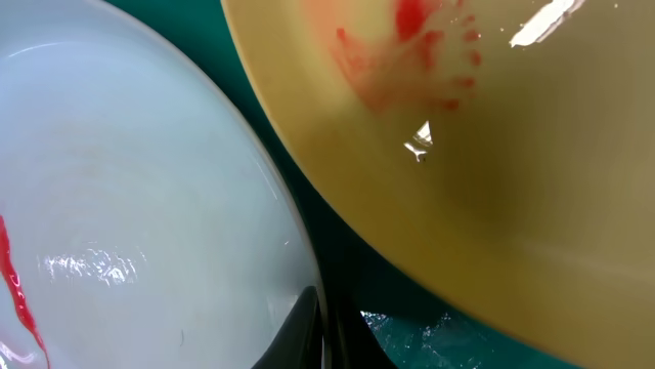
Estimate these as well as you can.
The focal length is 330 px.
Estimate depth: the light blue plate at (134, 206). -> ~0.113m.
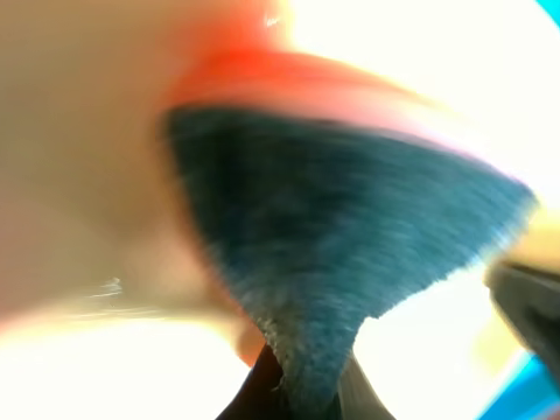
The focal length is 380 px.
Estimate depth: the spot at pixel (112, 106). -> ~0.077m.
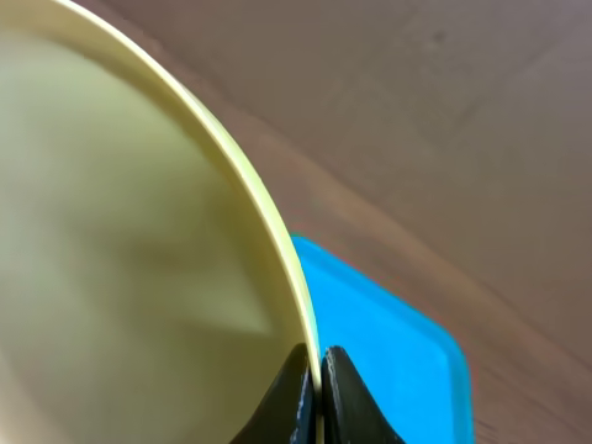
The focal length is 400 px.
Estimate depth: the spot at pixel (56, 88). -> ~0.108m.
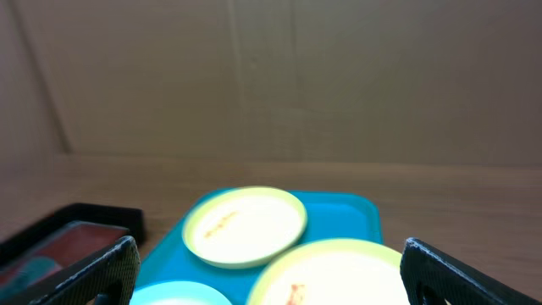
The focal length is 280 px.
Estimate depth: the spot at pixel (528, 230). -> ~0.359m.
